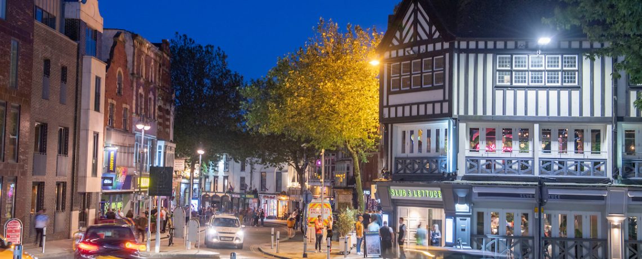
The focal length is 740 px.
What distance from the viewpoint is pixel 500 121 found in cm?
3011

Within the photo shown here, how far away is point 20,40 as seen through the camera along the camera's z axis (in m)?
31.7

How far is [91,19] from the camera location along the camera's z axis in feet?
129

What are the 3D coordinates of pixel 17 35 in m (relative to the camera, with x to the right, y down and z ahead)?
(-12.88, -3.98, 31.47)

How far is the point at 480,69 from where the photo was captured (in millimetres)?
30125

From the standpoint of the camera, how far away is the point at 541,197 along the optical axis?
920 inches

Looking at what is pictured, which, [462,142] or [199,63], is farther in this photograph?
[199,63]

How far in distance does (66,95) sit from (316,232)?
1447 cm

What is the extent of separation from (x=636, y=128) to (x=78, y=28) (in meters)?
27.1

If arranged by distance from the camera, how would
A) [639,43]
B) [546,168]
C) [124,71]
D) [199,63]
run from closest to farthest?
[639,43] → [546,168] → [124,71] → [199,63]

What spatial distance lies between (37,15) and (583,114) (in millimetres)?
24876

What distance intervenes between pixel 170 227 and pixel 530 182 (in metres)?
17.1

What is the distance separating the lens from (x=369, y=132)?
40844mm

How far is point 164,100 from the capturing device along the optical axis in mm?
57094

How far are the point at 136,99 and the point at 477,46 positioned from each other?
26.5 metres

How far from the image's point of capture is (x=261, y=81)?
44.5 m

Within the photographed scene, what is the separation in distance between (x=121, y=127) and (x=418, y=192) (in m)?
22.3

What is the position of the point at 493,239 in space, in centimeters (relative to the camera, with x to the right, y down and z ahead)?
(695, 445, 2992)

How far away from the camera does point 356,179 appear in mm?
40281

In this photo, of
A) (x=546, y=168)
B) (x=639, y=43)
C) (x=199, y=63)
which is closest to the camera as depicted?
(x=639, y=43)

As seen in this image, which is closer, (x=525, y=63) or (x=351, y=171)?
(x=525, y=63)

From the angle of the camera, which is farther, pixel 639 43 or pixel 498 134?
pixel 498 134

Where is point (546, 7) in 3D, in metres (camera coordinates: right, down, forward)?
(9.43, -5.12, 30.97)
